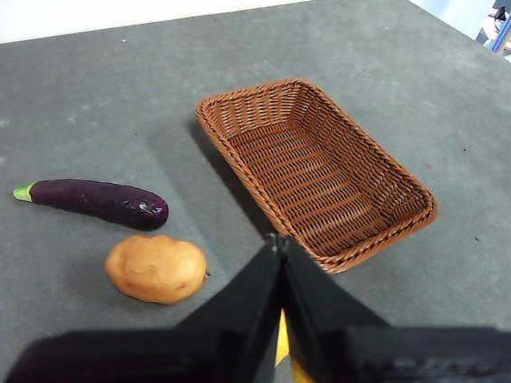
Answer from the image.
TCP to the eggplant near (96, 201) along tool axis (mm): 291
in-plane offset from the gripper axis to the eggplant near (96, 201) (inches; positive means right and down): -7.9, 4.8
